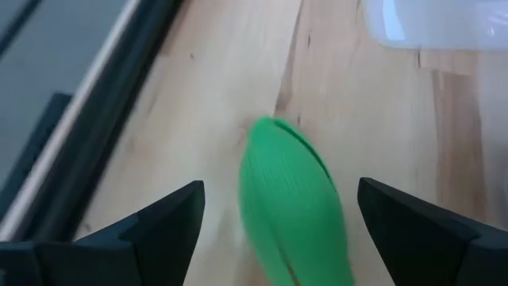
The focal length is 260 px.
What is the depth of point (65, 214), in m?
0.143
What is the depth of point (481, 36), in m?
0.189
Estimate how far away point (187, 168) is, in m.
0.160
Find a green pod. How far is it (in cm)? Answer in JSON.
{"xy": [295, 202], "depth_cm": 11.0}
